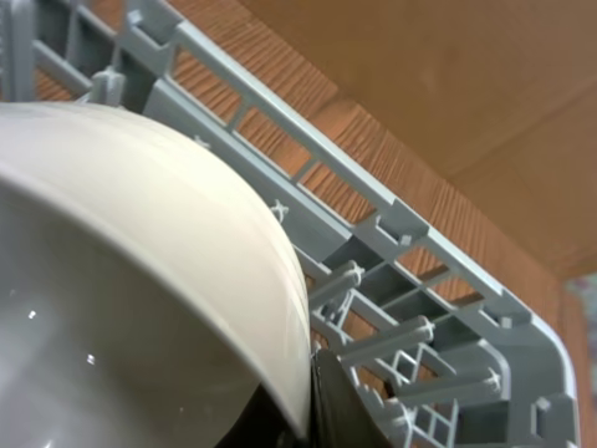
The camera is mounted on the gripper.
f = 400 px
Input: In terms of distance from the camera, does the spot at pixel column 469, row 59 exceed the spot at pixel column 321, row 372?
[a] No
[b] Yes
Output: b
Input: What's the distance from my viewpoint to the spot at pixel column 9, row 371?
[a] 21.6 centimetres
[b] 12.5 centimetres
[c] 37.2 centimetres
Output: b
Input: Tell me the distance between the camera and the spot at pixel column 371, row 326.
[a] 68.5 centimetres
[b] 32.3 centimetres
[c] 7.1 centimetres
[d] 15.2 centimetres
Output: b
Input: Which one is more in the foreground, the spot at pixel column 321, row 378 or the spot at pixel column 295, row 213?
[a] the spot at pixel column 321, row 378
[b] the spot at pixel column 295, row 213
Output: a
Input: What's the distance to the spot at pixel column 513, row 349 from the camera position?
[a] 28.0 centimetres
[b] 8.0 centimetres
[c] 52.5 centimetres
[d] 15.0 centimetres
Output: a
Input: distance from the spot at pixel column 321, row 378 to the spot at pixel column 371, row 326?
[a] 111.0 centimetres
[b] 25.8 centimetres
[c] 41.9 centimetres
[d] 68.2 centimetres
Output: b
